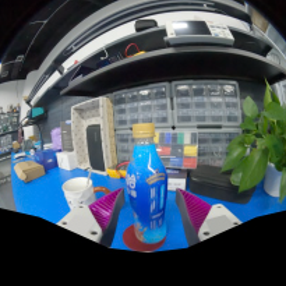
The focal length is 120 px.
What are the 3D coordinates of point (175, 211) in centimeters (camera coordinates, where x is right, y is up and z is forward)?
(8.0, -17.5, 26.9)

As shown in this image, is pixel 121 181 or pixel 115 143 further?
pixel 115 143

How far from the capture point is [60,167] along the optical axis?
611mm

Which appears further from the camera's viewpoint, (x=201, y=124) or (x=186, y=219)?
(x=201, y=124)

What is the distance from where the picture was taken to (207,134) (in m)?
0.416

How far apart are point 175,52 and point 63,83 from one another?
0.991 metres

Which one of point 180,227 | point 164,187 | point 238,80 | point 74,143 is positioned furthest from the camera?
point 74,143

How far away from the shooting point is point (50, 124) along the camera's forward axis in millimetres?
1177

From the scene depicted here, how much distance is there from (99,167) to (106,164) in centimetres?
6.3

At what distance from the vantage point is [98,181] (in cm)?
46.0

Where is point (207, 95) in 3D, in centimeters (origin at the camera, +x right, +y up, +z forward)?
(23.5, 17.6, 38.0)

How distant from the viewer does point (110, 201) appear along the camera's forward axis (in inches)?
4.53

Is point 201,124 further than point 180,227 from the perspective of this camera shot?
Yes

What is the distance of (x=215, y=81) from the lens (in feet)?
1.151

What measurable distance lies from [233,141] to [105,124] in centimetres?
48.7

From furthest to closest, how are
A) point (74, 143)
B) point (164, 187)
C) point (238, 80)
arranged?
point (74, 143), point (238, 80), point (164, 187)

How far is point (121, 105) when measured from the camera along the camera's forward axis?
1.760ft

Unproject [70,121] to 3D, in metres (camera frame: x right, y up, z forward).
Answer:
(-0.456, 0.129, 0.658)

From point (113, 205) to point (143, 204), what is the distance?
56 mm

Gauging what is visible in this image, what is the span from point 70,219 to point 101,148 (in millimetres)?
464

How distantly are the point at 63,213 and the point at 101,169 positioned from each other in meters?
0.315

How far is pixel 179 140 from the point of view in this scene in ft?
1.326

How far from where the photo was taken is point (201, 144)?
1.424ft
